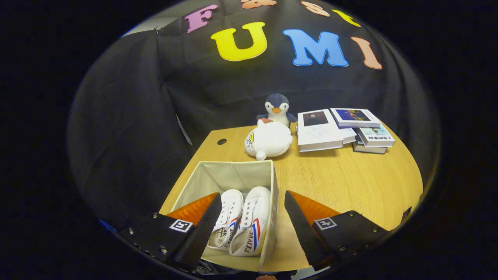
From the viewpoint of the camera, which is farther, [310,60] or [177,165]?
[177,165]

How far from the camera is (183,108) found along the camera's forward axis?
2.625 feet

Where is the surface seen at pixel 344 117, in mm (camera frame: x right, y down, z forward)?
(409, -143, 454)

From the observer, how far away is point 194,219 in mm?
83

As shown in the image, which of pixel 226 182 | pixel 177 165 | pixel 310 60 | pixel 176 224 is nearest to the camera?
pixel 176 224

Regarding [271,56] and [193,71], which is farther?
[193,71]

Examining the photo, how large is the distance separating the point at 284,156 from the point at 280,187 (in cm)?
15.2

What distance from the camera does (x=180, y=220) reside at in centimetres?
7.1

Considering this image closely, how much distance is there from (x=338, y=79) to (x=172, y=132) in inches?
45.56

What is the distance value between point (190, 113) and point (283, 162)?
753 mm

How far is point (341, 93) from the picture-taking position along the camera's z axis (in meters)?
0.569

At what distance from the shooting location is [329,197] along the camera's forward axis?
0.994ft

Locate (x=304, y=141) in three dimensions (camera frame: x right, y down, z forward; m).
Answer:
(0.185, -0.015, 0.429)

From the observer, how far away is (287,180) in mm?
396

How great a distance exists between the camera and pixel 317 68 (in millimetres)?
508

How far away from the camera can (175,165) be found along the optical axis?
810mm

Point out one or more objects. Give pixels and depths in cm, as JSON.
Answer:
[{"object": "penguin plush", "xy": [277, 108], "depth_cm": 49.5}, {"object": "storage box", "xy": [233, 173], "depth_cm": 31.5}, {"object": "white plush toy", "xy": [268, 141], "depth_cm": 45.2}]

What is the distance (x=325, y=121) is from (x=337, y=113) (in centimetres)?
11.0
